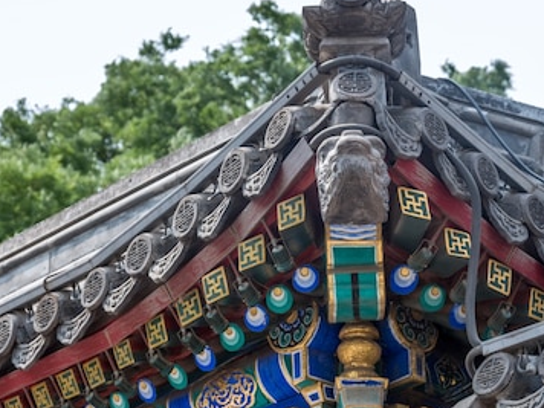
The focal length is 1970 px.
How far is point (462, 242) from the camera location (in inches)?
371

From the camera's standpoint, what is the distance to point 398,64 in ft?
37.5

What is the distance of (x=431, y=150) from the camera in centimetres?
937

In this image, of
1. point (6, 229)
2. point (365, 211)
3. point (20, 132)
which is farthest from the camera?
point (20, 132)

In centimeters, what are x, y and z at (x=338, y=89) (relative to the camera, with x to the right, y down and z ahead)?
(32, -54, 936)

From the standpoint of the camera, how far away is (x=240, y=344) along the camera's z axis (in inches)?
390

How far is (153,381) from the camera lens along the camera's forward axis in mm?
10409

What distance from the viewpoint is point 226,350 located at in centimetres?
1006

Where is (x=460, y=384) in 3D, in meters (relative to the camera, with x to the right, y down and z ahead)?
(0.95, 0.91, 9.99)

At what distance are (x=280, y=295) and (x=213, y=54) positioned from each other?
19357 mm

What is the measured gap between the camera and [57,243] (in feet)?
40.6

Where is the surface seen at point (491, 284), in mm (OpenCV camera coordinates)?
(1060, 392, 9556)

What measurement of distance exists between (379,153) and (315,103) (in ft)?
1.98

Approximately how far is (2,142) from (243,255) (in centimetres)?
1961

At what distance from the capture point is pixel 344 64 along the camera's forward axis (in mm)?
9495

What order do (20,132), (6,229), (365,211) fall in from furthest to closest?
(20,132)
(6,229)
(365,211)

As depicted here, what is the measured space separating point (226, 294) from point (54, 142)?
59.1 feet

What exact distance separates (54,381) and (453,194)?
2.62 meters

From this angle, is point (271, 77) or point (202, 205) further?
point (271, 77)

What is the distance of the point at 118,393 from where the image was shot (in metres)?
10.5

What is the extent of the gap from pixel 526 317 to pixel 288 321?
118 cm

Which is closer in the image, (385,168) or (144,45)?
(385,168)
